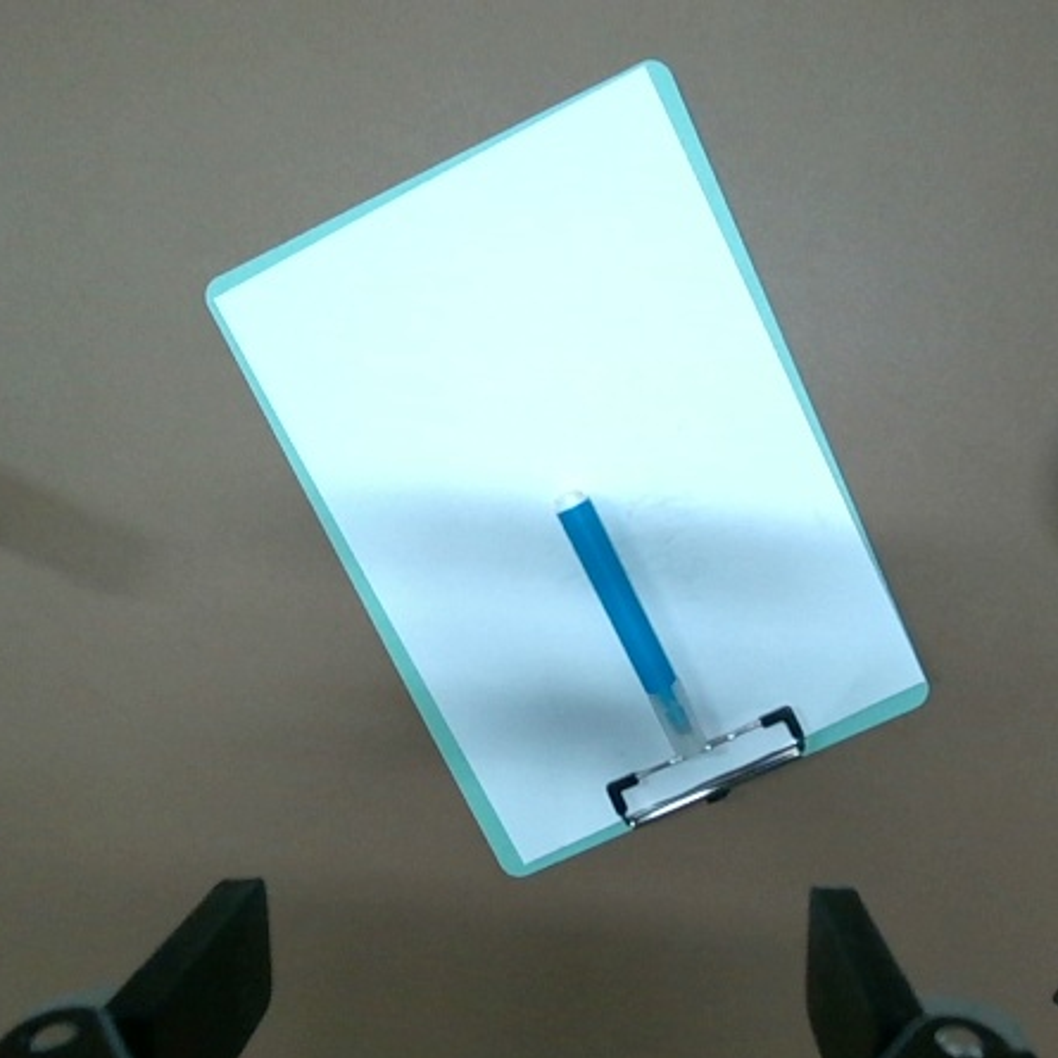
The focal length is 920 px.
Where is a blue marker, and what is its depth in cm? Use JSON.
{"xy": [578, 512], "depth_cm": 40.4}
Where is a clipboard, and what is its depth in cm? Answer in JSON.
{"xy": [536, 322], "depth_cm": 40.3}
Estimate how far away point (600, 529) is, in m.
0.409
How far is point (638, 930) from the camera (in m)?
0.457
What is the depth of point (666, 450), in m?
0.412
